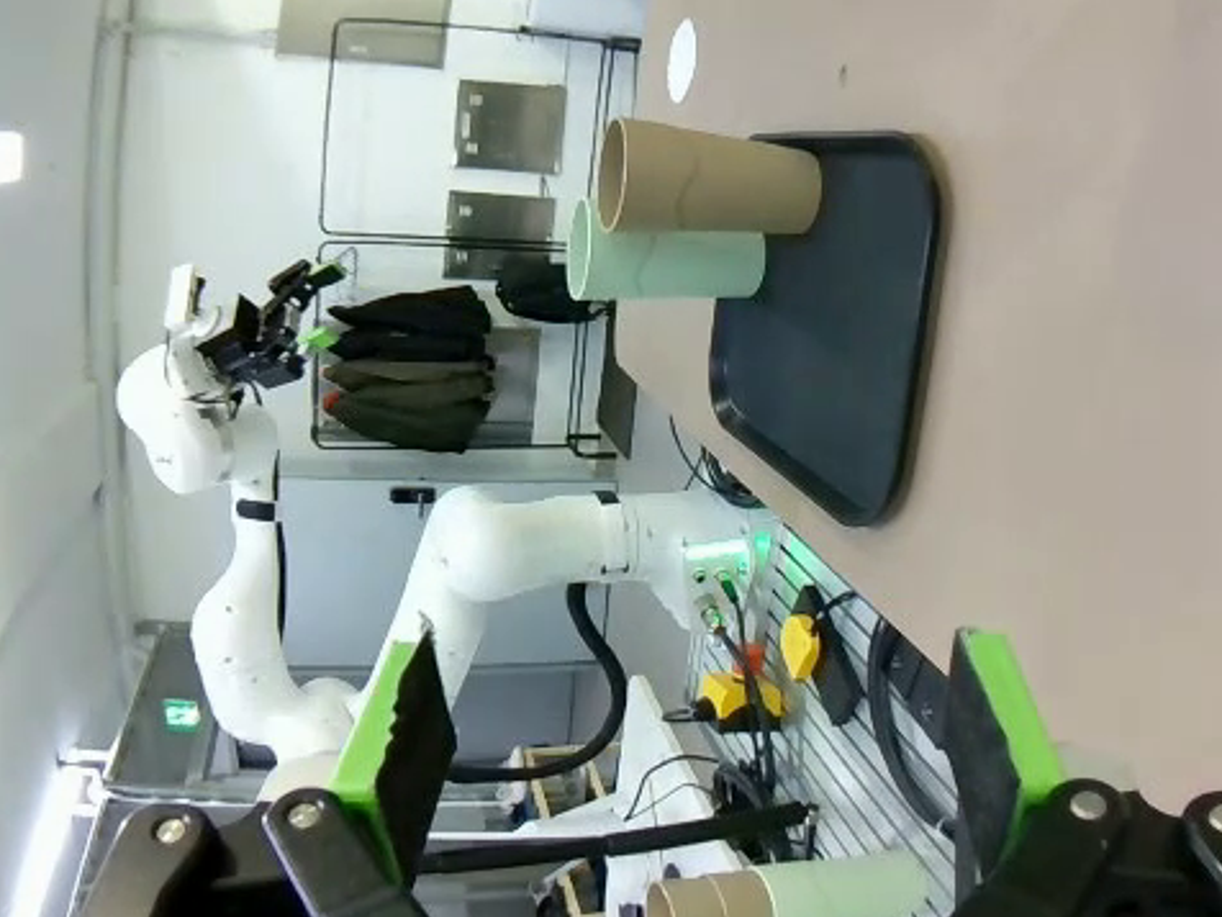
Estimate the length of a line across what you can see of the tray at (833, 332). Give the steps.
Actual size ≈ 26.4 cm
Edge pixels: (799, 490), (849, 134)
Size in the image = √((849 - 799)² + (490 - 134)²) = 359 px
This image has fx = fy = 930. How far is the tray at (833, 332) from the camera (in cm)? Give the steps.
Depth = focal length × actual size / size in the image = 930 × 26.4 / 359 = 68.4 cm
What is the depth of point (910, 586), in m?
0.565
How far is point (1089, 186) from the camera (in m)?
0.417
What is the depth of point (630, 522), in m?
1.107
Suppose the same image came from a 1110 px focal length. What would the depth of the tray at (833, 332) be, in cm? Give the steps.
Depth = focal length × actual size / size in the image = 1110 × 26.4 / 359 = 81.6 cm
